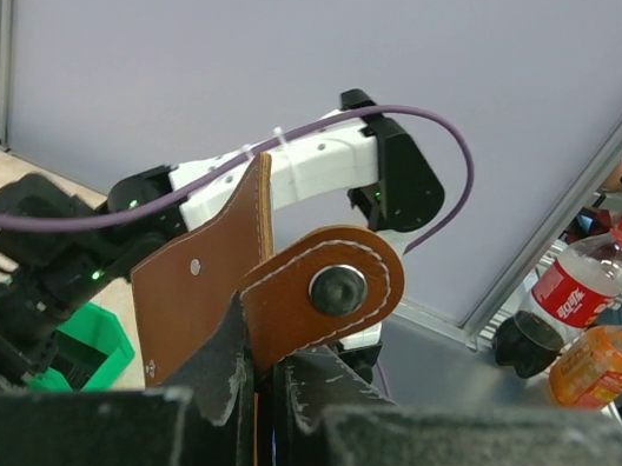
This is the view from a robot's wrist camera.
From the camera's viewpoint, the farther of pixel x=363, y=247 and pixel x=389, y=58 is pixel x=389, y=58.
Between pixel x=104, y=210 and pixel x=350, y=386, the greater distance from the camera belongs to pixel x=104, y=210.
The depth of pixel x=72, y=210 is 409 mm.
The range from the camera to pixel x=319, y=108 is 858 mm.
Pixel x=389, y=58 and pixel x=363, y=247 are 766 mm apart.
